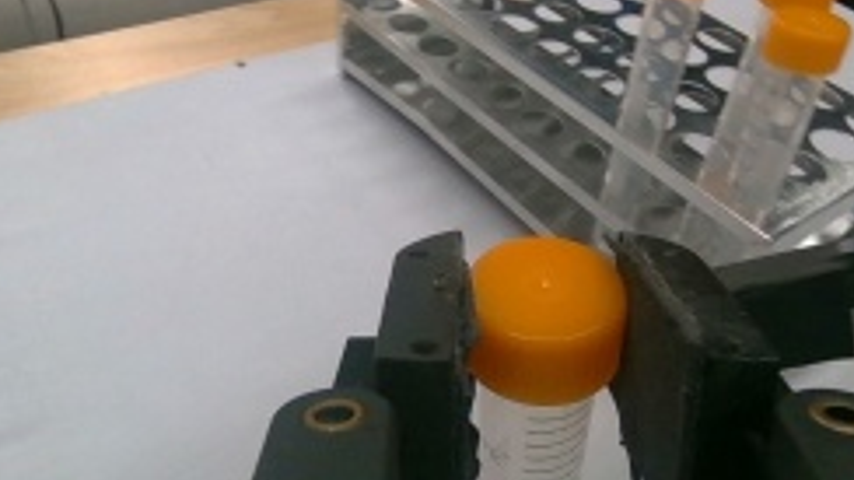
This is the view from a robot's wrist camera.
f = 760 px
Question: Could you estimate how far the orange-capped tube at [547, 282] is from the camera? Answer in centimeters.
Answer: Its depth is about 9.7 centimeters.

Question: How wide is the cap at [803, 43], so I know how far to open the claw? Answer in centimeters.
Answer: roughly 2.0 centimeters

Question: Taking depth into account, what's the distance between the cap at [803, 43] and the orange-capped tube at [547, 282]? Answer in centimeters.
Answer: Roughly 13.8 centimeters.

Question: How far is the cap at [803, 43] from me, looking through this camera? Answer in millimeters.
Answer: Its depth is about 194 millimeters.

